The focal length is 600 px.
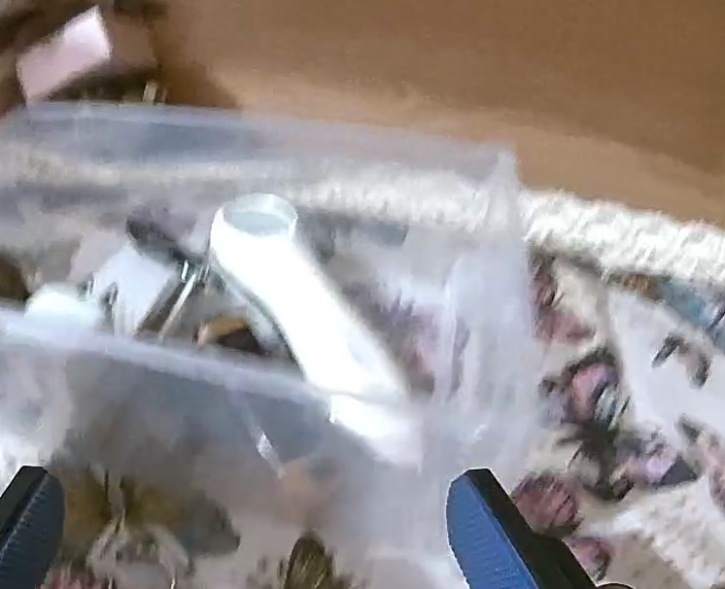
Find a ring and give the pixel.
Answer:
(178, 571)

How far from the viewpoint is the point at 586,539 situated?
19.0cm

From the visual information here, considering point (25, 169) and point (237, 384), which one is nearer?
point (237, 384)

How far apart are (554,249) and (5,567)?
31.0 cm

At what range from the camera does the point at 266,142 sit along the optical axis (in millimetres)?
278

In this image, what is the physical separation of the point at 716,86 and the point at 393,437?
352mm

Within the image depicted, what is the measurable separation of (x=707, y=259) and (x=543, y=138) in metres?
0.138

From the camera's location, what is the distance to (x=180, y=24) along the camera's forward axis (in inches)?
14.88

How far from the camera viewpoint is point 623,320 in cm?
28.6

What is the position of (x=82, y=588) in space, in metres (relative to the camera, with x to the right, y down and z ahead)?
(-0.084, 0.092, 0.156)

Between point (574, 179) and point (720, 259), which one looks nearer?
point (720, 259)

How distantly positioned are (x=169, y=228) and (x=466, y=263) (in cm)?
16.2

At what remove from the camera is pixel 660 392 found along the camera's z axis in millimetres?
249

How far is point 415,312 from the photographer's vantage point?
281 millimetres

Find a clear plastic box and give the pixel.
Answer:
[172, 382]

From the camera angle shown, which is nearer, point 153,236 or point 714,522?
point 714,522

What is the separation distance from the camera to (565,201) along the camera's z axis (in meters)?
0.335

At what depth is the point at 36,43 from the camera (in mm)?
319

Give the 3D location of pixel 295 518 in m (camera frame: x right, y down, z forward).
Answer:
(-0.020, 0.073, 0.186)
